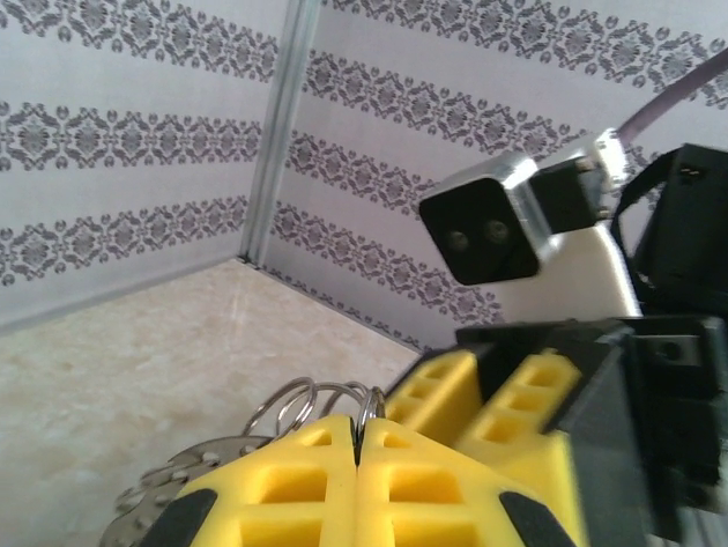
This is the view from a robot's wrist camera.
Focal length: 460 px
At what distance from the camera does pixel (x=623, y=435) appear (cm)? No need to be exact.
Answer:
~12 centimetres
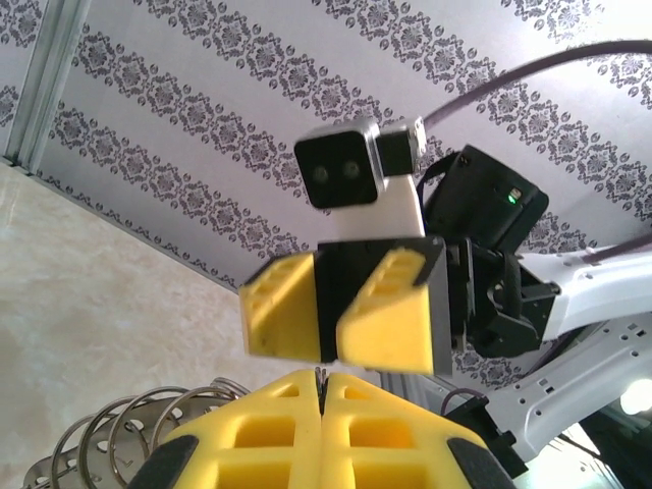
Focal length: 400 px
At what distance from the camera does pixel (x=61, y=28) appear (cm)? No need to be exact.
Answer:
~61 centimetres
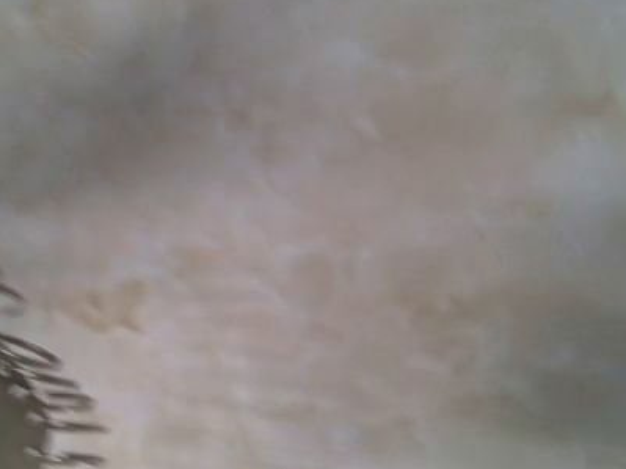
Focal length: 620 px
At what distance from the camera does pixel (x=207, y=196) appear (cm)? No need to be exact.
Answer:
~29 centimetres
